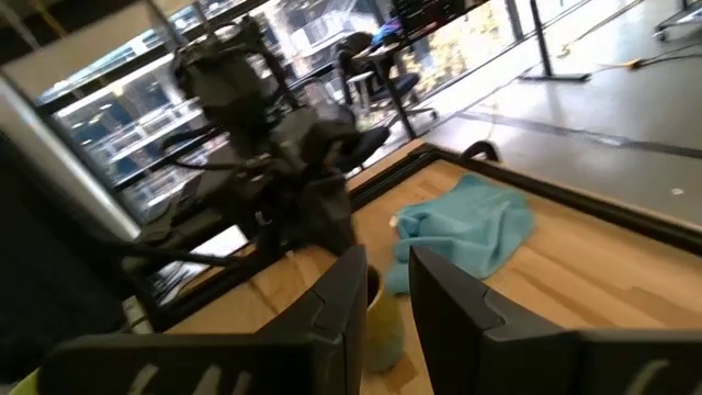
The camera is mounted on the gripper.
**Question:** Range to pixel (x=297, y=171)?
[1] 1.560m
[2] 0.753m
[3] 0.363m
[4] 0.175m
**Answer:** [3]

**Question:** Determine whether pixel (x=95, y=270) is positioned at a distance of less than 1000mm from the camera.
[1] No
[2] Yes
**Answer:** [2]

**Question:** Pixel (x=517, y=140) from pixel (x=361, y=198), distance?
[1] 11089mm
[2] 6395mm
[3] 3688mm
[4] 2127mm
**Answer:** [4]

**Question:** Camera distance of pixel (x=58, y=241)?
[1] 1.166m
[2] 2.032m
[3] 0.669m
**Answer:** [3]

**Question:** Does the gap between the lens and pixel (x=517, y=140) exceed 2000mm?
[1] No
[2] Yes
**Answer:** [2]

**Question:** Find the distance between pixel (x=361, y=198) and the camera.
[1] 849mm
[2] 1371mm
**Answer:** [1]

